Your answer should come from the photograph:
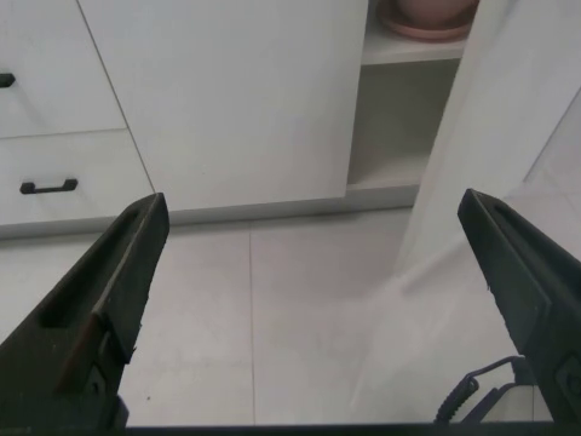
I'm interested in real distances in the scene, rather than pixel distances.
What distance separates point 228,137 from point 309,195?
0.743 feet

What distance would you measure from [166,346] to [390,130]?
0.70 metres

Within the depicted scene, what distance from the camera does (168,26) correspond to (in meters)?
0.55

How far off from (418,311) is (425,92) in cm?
59.6

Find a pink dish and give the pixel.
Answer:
[427, 15]

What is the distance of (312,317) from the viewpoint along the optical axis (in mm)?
792

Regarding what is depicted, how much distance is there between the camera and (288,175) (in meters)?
0.79

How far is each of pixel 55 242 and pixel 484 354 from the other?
37.92 inches

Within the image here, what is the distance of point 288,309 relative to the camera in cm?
80.4

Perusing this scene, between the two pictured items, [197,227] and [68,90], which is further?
[197,227]

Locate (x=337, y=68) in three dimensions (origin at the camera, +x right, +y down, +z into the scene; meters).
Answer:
(0.074, -0.240, 0.635)

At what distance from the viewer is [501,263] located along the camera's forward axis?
10.5cm

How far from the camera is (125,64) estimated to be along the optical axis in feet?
1.92

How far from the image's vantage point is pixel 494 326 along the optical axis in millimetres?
790

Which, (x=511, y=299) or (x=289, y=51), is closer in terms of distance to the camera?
(x=511, y=299)

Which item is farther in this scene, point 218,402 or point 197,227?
point 197,227

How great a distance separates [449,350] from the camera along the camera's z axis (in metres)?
0.75

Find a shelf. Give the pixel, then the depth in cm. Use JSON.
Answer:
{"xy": [409, 51], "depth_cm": 63.2}

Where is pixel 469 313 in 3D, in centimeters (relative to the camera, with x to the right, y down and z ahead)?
(36.7, 19.7, 80.9)
